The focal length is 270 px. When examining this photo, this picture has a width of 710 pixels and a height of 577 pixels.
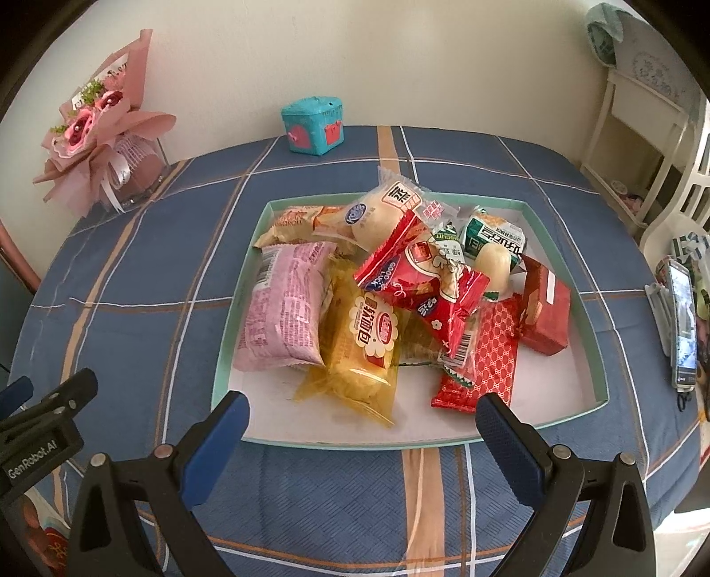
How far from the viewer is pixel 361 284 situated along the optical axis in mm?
149

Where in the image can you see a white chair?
[644,132]

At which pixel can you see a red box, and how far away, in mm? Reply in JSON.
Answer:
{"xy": [546, 306], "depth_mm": 173}

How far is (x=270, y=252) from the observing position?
0.188 meters

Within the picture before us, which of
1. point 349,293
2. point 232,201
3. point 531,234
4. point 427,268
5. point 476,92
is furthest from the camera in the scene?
point 476,92

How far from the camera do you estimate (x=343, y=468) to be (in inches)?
6.22

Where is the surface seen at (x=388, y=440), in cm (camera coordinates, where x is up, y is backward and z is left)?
(-8.4, -16.6, -1.9)

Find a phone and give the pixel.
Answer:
(683, 323)

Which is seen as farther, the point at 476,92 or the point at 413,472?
the point at 476,92

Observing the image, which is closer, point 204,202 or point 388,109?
point 204,202

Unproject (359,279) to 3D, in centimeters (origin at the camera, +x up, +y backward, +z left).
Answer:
(1.8, -14.9, 0.0)

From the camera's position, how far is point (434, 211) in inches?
8.07

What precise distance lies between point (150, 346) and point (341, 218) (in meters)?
0.221

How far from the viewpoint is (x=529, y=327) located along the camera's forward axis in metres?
0.173

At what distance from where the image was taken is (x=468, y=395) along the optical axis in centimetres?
16.2

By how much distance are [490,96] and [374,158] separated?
0.294 m

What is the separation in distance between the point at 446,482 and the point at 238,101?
625 mm

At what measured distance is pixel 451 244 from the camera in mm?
217

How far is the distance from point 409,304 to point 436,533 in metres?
0.154

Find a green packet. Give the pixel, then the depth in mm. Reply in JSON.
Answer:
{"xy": [492, 234], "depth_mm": 224}

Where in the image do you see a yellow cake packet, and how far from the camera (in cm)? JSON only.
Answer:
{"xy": [364, 351], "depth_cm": 15.1}

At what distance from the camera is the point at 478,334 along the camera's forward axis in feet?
0.559

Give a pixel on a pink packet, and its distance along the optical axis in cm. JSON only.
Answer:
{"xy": [284, 306], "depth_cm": 15.6}
